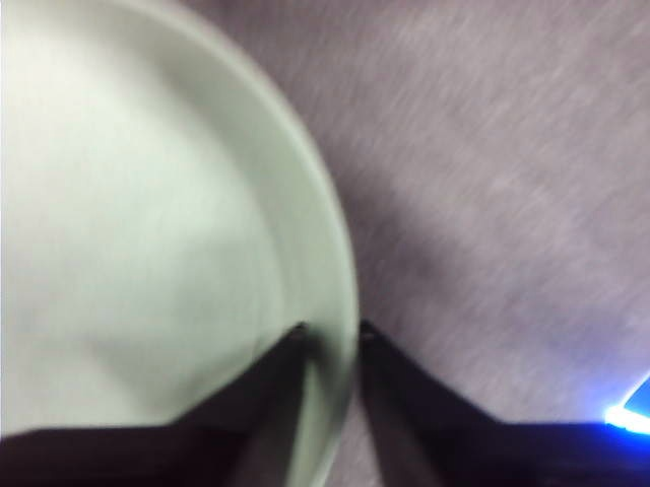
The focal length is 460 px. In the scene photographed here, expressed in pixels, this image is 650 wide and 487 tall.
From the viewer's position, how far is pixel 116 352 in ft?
0.49

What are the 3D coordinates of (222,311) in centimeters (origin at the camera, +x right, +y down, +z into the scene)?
(-3.6, 2.2, 15.0)

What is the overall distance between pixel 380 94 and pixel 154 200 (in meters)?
0.08

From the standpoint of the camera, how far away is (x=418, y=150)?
6.23 inches

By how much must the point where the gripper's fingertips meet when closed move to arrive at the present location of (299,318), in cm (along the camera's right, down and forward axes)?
(-1.0, -0.4, 0.8)

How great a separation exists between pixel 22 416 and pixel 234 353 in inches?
2.84

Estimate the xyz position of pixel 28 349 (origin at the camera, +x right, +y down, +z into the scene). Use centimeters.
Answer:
(-9.9, 3.5, 15.1)

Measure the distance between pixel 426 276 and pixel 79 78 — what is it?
127 mm

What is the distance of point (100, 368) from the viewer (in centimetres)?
15.1

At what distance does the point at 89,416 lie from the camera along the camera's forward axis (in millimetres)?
150

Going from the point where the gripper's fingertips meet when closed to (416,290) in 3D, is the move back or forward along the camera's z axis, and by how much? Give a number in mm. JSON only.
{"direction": "forward", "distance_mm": 22}

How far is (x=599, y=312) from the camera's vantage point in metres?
0.15

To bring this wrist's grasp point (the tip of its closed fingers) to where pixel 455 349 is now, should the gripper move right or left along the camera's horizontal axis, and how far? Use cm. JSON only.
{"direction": "right", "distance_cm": 4.0}

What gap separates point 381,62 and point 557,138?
65 millimetres

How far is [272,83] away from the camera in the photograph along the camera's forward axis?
162 mm

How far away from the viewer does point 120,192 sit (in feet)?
0.49

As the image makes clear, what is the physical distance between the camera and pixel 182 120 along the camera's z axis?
0.15 metres

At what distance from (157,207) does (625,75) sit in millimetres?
162

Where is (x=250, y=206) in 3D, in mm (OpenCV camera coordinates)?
(-26, -12, 147)

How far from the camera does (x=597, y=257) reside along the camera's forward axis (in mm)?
152

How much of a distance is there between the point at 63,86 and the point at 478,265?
144 millimetres

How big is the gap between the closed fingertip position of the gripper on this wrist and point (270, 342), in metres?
0.03
